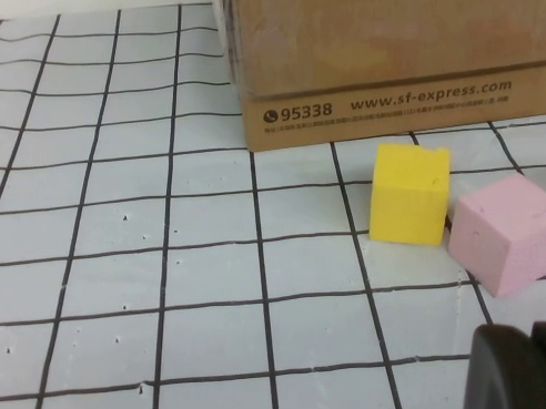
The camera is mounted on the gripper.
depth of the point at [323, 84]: 37.7 centimeters.
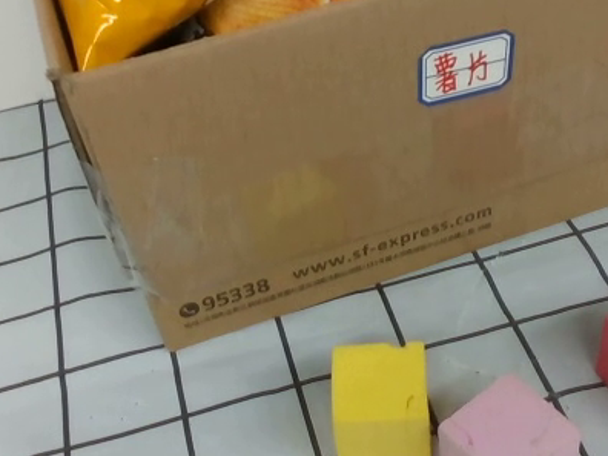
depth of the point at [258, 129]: 33.8 centimeters.
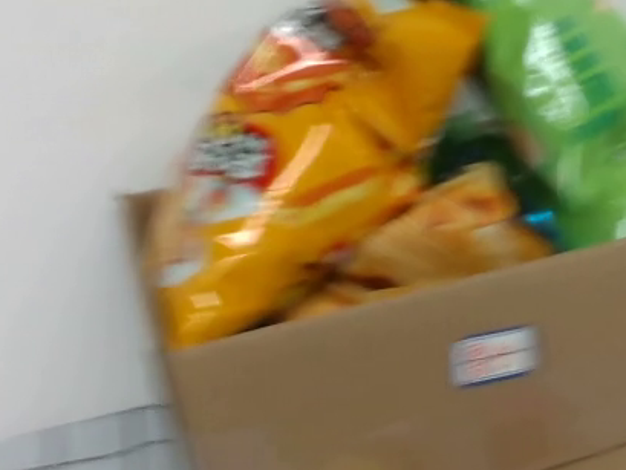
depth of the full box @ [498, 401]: 42.1 centimeters.
